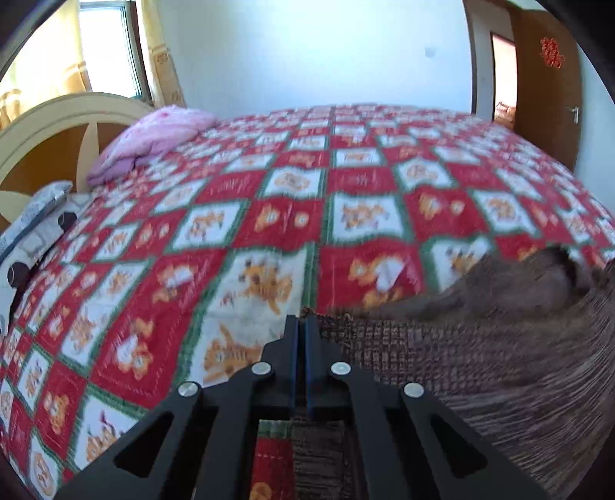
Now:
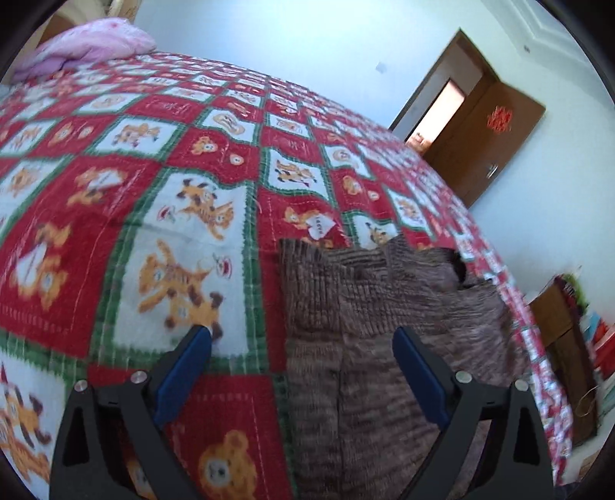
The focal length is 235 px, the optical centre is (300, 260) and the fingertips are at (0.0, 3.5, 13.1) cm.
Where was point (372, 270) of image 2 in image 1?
[444, 317]
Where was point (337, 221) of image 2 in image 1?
[409, 261]
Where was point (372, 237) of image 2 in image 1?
[454, 266]
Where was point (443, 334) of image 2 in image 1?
[526, 386]
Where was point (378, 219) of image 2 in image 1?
[465, 237]
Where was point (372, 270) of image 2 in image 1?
[443, 317]
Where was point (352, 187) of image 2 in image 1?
[429, 208]
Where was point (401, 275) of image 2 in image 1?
[489, 310]
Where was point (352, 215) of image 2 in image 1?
[430, 245]
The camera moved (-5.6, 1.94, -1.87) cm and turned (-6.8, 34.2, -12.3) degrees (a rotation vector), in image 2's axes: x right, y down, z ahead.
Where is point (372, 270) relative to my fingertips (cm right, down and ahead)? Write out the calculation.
Match in image 1: (444, 317)
Lens distortion: too large to triangulate
Depth by eye: about 16.7 cm
Right of the camera: about 5.3 cm
Down from the camera: about 0.7 cm
Offset = (right, down, depth) - fingertips = (5.3, 0.7, 16.7) - (0.0, 3.5, 13.1) = (5.3, -2.8, 3.6) cm
Between the fingers? no
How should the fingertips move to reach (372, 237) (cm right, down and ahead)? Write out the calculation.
Match in image 1: (454, 266)
Lens distortion: too large to triangulate
Depth by eye: about 21.5 cm
Right of the camera: about 6.8 cm
Down from the camera: about -2.2 cm
Offset = (right, down, depth) - fingertips = (6.8, -2.2, 21.5) - (0.0, 3.5, 13.1) = (6.8, -5.7, 8.4) cm
Between the fingers? no
